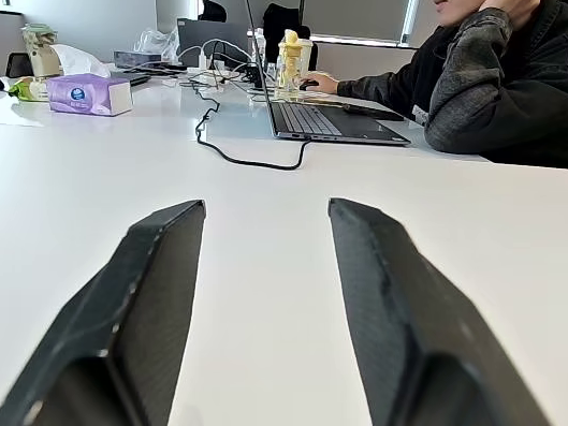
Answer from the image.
I'm about to grab the tissue pack. How wide is it (m)? A rough figure will do. 0.08 m
Checking: how far is the tissue pack from my camera right now (m)? A rough figure will do. 0.65 m
